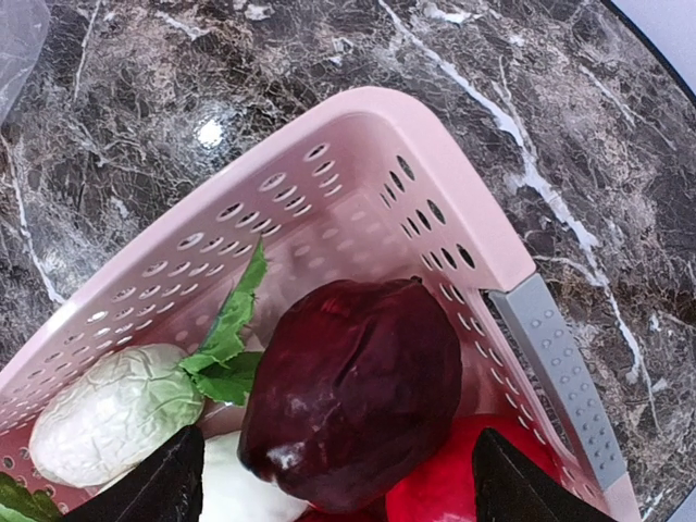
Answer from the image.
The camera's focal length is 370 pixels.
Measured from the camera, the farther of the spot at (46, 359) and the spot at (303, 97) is the spot at (303, 97).
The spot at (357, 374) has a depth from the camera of 96 mm.
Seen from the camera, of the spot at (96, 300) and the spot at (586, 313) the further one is the spot at (586, 313).
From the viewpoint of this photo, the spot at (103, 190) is 177 mm away.
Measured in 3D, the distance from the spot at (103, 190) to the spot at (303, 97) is 121 mm.
